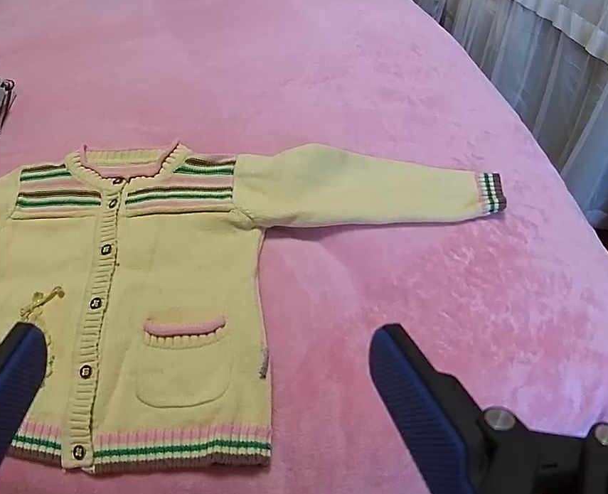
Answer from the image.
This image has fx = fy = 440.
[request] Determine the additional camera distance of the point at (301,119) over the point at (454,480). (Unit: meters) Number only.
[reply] 0.515
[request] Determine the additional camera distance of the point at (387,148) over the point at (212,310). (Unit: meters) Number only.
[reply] 0.162
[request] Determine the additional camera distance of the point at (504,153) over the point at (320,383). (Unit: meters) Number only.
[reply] 0.192
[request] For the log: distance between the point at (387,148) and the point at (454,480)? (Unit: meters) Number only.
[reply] 0.518
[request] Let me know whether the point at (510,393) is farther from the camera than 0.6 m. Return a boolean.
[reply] False
